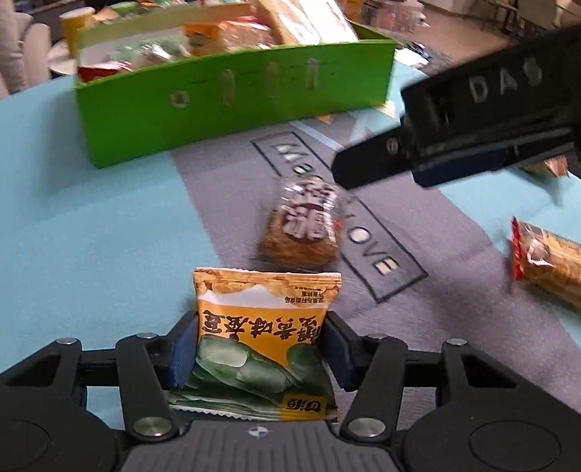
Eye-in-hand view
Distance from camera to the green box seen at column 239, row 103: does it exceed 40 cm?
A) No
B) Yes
A
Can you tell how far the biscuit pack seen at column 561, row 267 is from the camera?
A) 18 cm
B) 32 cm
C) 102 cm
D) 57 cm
A
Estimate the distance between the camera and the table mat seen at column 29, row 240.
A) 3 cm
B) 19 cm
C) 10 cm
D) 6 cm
B
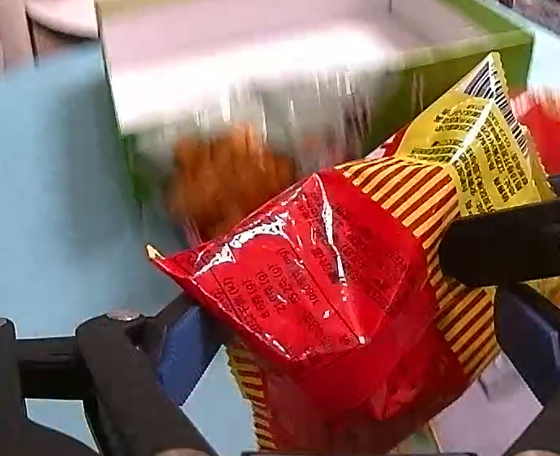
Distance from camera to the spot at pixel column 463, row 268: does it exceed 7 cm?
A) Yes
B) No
A
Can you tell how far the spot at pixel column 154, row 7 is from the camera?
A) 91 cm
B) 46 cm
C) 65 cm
B
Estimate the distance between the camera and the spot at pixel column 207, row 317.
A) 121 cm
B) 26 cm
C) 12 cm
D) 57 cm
C
